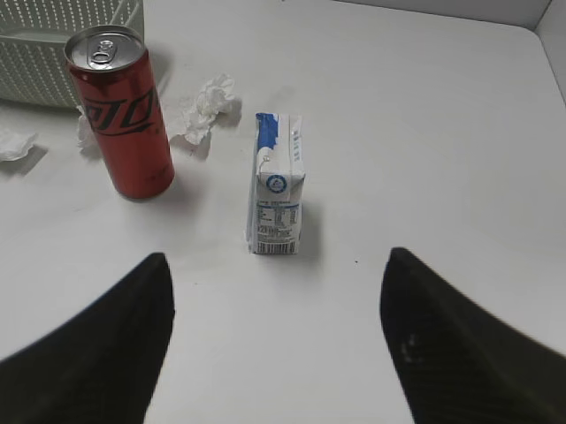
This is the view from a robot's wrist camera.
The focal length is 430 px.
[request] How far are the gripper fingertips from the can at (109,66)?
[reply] Approximately 8.9in.
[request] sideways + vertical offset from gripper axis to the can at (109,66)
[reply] 4.2in left, 1.3in up.
